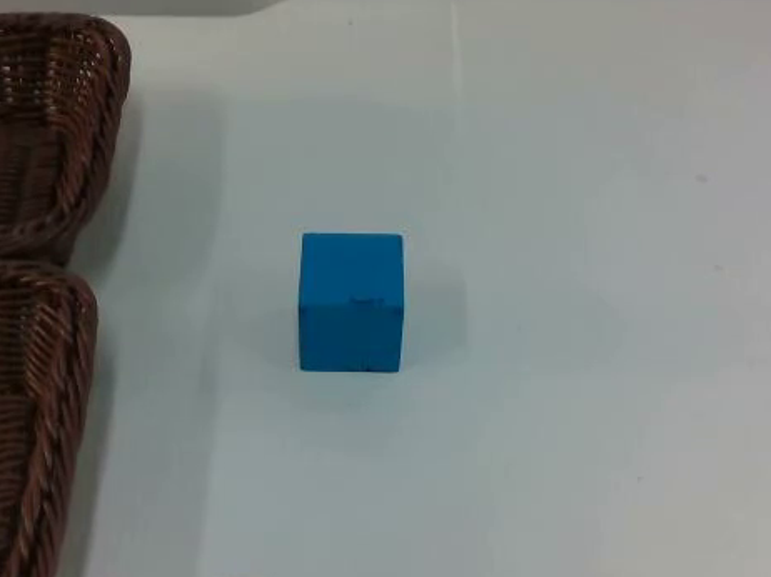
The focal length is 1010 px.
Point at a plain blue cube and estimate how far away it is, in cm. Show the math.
Pixel: (352, 296)
Edges: (351, 234), (351, 371)
Span in pixels = 371 - 234 = 137 px
Real span ≈ 6.6 cm
Depth = focal length * real span / span in pixels = 1010 * 6.6 / 137 = 48.7 cm
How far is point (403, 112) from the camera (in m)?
0.637
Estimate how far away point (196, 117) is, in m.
0.635
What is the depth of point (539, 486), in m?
0.456
